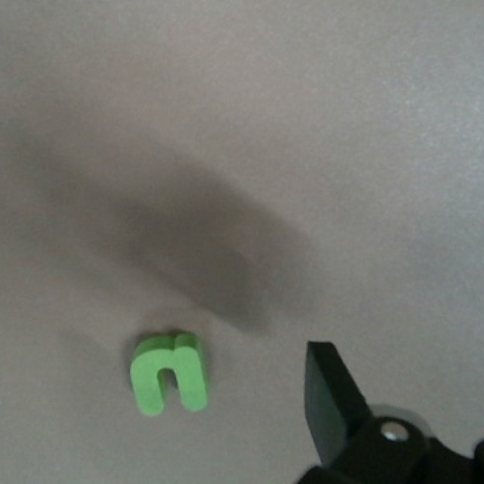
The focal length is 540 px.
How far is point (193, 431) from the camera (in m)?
0.185
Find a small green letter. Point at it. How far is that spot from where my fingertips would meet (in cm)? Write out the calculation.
Where the fingertips would meet: pixel (150, 373), depth ~ 16.4 cm
Small green letter: pixel (178, 354), depth ~ 16.9 cm
Forward = object depth - fingertip depth = 16.9 - 16.4 = 0.5 cm
Right of the fingertips ~ 0.8 cm
Down from the fingertips ~ -0.4 cm
Distance = sqrt(forward**2 + right**2 + down**2) = sqrt(0.5**2 + 0.8**2 + (-0.4)**2) = 1.0 cm
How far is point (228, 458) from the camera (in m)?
0.187
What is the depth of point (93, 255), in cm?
17.1
